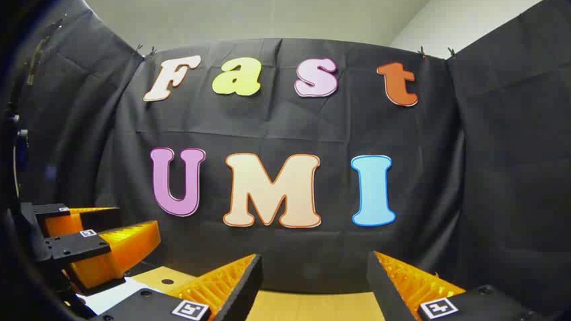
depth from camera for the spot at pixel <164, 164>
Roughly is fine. 81 cm.
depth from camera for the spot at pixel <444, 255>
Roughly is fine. 67 cm.
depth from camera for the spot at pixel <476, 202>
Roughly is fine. 65 cm.
